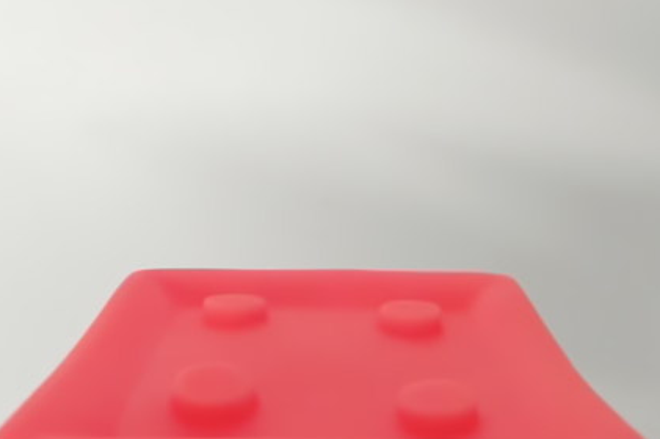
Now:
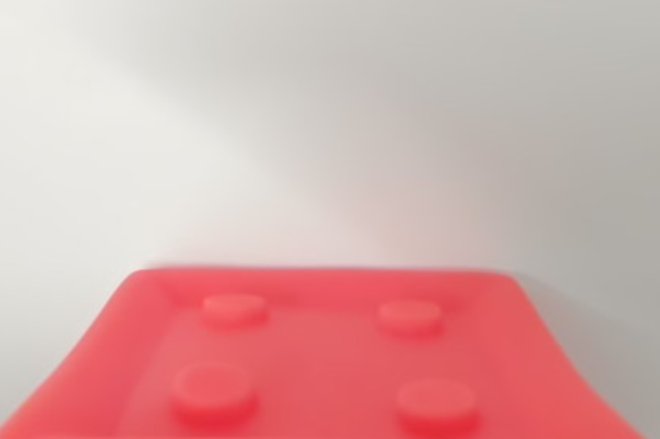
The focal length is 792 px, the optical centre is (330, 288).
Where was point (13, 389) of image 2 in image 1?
[3, 152]
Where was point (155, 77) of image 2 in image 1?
out of view
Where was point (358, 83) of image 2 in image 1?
out of view
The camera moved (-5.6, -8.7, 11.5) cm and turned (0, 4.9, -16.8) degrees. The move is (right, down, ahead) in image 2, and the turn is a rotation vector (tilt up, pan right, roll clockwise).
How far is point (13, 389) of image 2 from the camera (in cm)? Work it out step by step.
Match in image 1: (3, 152)
Lens distortion: small
With the camera's turn undone = (3, 152) rotated by (0, -4.9, 16.8) degrees = (-22, 45)
Parallax in y = 45 - 389 = -344 px
Pixels from centre = 45 - 288 = -243 px
Depth = (focal length × move down - pixels from centre × move ahead) / parallax = (792 × (-8.7) - (-243) × 11.5) / (-344) = (-6890.4 - (-2794.5)) / (-344) = -4095.9 / (-344) = 11.9 cm
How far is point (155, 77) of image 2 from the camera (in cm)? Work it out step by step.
Match in image 1: out of view, so can't triangulate
Estimated depth ≈ 10.7 cm
